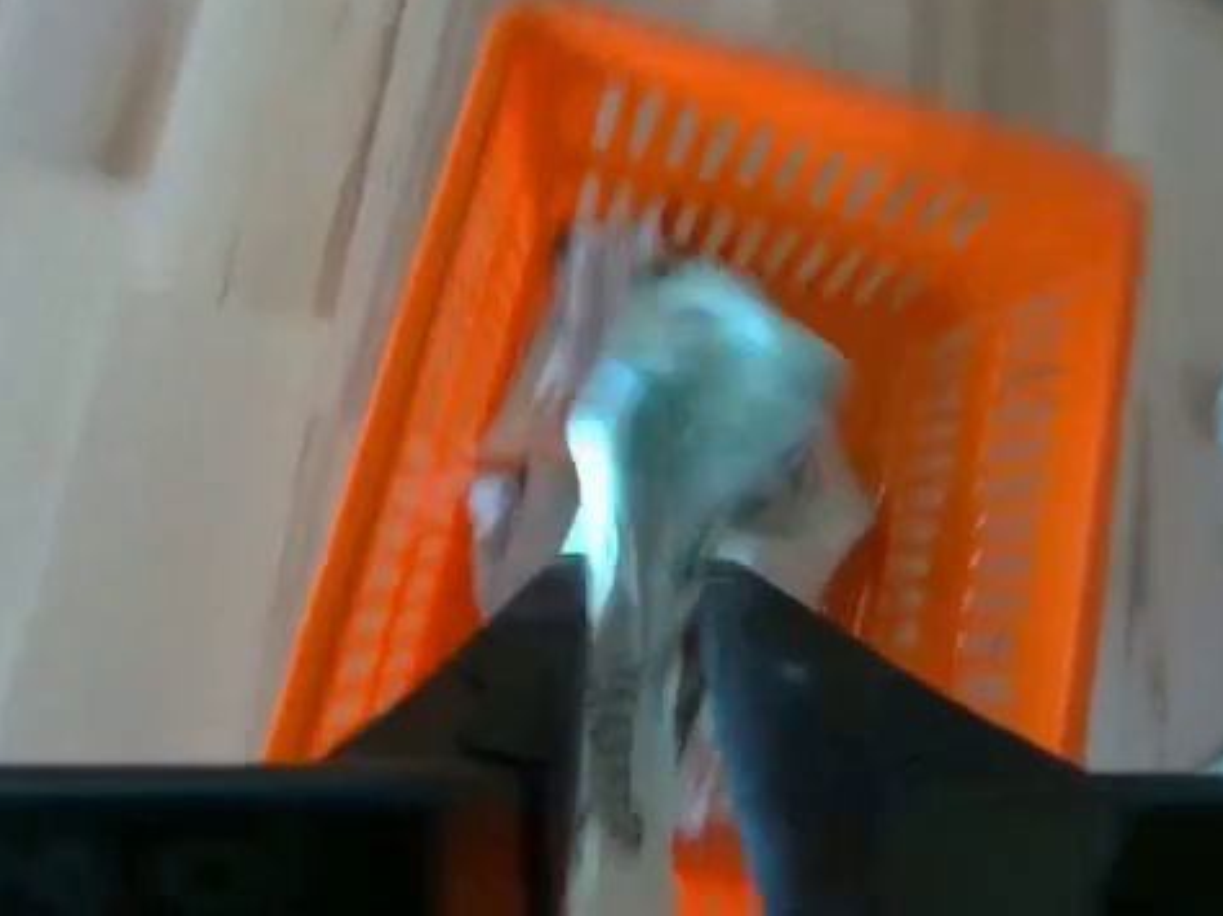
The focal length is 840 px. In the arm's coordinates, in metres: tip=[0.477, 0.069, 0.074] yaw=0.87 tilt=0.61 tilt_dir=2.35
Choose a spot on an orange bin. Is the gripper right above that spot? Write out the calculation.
Orange bin: pixel (940, 233)
Where the gripper would land: (611, 634)
Gap right in the picture: about 0.061 m
Gap up in the picture: about 0.074 m
Picture right, in the arm's axes = (cos(yaw), sin(yaw)) = (cos(0.87), sin(0.87)) = (0.645, 0.764)
Picture up, in the arm's axes = (-sin(yaw), cos(yaw)) = (-0.764, 0.645)
Move = gap right * picture right + gap up * picture up = 0.061 * (0.645, 0.764) + 0.074 * (-0.764, 0.645) = (-0.017, 0.094) m
Goal = tip + move = (0.477, 0.069) + (-0.017, 0.094) = (0.460, 0.163) m
Length of the move = sqrt((-0.017)^2 + 0.094^2) = 0.096 m
Lined up (within 0.02 m)? 0.096 >= 0.02, so no
